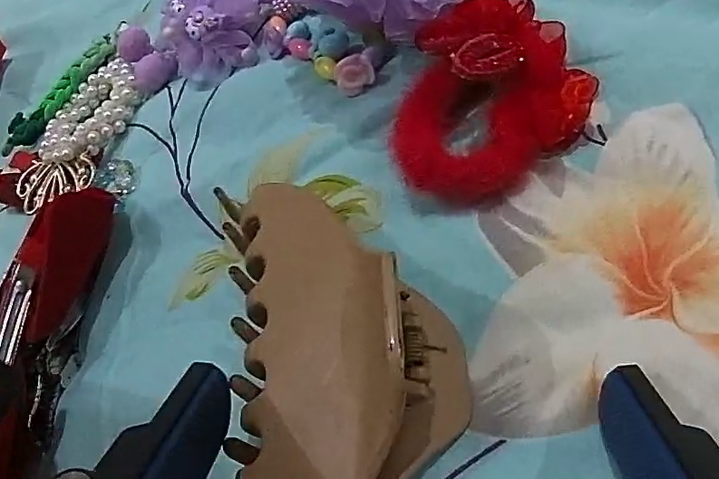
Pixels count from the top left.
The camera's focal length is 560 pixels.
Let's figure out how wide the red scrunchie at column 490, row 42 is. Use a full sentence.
Measured across, the red scrunchie at column 490, row 42 comes to 59 millimetres.
